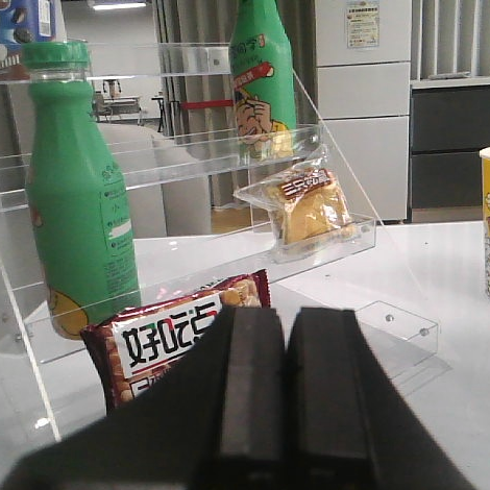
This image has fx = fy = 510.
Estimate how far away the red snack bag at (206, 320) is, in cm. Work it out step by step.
Actual size ≈ 13.7 cm
Endpoints: (97, 369), (268, 293)
Size in the image = √((268 - 97)² + (369 - 293)²) = 187 px
Depth = focal length · actual size / size in the image = 510 · 13.7 / 187 = 37.4 cm
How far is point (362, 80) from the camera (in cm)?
319.5
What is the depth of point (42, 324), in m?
0.347
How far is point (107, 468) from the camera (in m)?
0.063
